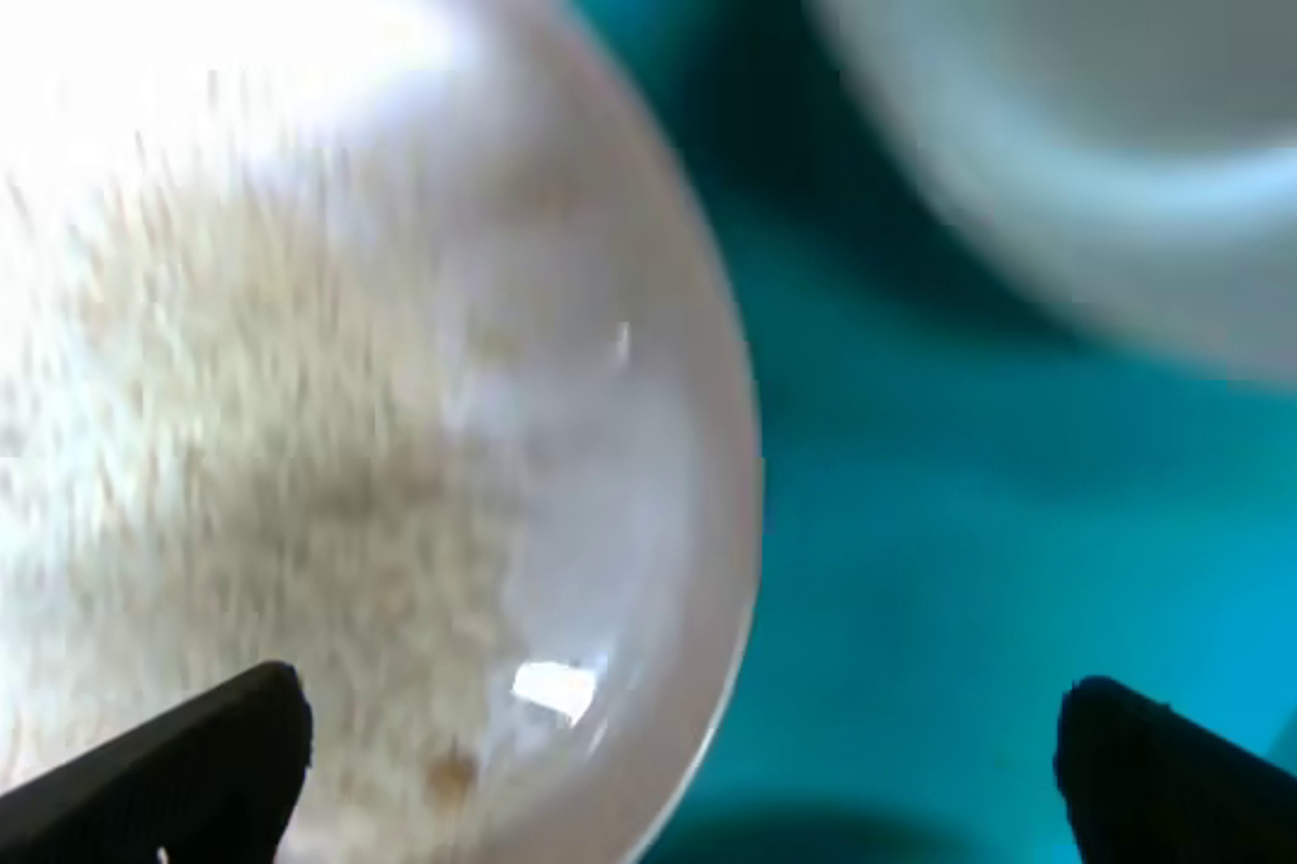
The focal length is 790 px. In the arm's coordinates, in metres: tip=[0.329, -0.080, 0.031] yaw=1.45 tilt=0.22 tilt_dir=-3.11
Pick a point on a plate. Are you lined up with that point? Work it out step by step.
Plate: pixel (661, 477)
Spot straight below the gripper: (688, 585)
Offset right in the image ≈ -0.004 m
Offset up in the image ≈ 0.019 m
Image right, in the arm's axes = (cos(yaw), sin(yaw)) = (cos(1.45), sin(1.45)) = (0.121, 0.993)
Image up, in the arm's axes = (-sin(yaw), cos(yaw)) = (-0.993, 0.121)
Move = offset right * image right + offset up * image up = -0.004 * (0.121, 0.993) + 0.019 * (-0.993, 0.121) = (-0.019, -0.002) m
New position = tip + move = (0.329, -0.080) + (-0.019, -0.002) = (0.310, -0.082) m
Length of the move = sqrt((-0.019)^2 + (-0.002)^2) = 0.019 m
Lined up (within 0.02 m)? 0.019 < 0.02, so yes
